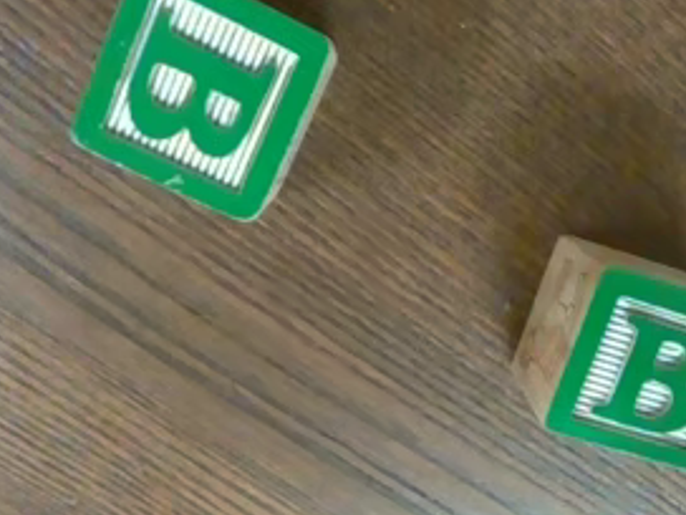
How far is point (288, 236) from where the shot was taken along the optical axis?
0.160 m

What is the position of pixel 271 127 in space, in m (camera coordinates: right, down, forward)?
(-0.010, -0.019, 0.127)

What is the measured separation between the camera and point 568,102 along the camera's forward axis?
0.153 metres

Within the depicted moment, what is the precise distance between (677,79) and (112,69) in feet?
0.329

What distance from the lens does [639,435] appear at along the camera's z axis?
5.26 inches

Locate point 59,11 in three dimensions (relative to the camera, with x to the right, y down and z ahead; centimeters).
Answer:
(-5.0, -4.3, 15.4)

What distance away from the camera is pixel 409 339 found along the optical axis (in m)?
0.163

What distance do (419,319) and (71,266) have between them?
0.222 ft

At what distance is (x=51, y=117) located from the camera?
0.157 metres

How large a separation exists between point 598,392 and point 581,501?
4.7cm

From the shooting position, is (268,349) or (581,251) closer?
(581,251)

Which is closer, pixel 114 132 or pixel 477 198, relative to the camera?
pixel 114 132

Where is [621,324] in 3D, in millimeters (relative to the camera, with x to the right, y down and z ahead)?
(46, 11, 130)

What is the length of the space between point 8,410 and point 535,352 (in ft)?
0.344

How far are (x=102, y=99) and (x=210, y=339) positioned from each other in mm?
55

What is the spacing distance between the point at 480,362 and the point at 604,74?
2.36 inches

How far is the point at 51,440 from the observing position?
16.9 centimetres

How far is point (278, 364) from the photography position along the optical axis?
0.539ft

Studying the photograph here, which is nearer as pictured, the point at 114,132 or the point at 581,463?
the point at 114,132

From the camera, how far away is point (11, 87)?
157 mm

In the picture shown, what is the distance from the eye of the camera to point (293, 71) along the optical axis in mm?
125
